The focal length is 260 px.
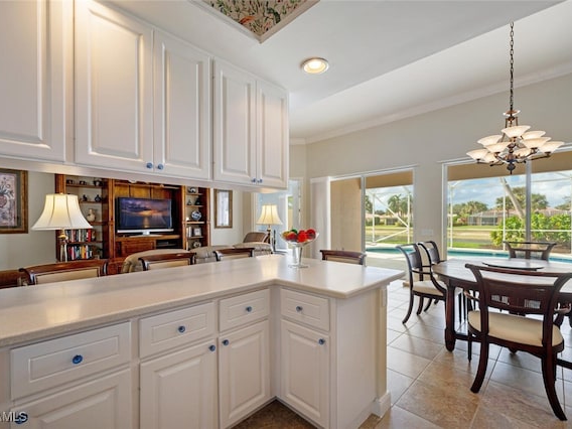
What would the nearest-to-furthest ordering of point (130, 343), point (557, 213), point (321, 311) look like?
1. point (130, 343)
2. point (321, 311)
3. point (557, 213)

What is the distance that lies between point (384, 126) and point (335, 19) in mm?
4230

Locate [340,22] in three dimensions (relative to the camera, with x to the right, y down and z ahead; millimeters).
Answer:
(323, -1135, 1560)

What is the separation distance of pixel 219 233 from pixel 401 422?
5.88 metres

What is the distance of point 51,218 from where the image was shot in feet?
8.47

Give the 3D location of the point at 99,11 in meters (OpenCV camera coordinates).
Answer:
(-0.98, -1.07, 1.36)

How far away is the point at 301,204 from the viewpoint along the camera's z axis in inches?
265

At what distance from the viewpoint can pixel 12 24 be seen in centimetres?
110

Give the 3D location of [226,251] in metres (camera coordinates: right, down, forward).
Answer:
(-0.64, 0.39, 2.79)

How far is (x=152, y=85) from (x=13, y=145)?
2.47ft

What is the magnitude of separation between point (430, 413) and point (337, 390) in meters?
0.84

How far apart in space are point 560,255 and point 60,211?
20.8ft

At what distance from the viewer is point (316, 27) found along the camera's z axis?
62.8 inches

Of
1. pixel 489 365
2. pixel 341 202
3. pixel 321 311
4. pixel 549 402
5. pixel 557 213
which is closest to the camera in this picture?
pixel 321 311

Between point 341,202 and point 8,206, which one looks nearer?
point 8,206

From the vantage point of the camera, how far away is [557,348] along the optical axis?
71.7 inches

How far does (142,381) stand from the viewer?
3.83 feet

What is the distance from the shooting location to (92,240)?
16.3ft

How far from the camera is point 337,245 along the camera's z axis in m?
6.40

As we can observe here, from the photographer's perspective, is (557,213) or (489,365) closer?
(489,365)

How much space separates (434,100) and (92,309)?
17.7 feet

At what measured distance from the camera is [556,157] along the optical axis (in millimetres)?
3825

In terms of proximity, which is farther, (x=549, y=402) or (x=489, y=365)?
(x=489, y=365)
